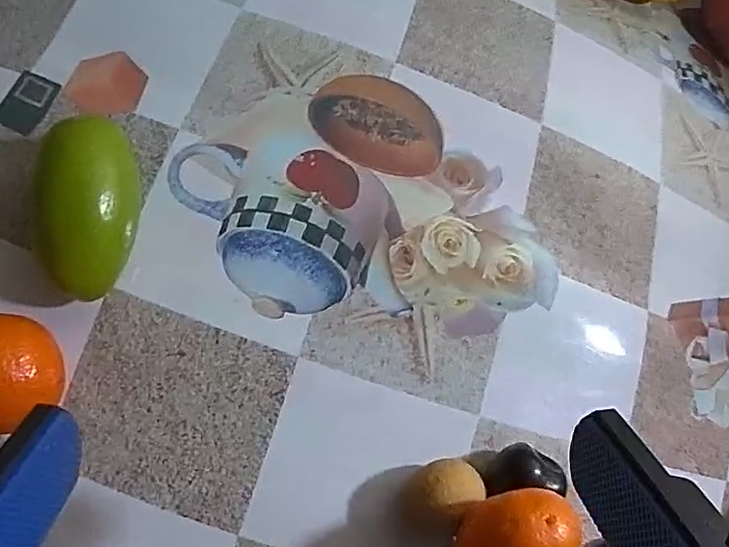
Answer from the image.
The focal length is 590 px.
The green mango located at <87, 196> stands 3.2 cm high.
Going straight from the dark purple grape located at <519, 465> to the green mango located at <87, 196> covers 15.2 cm.
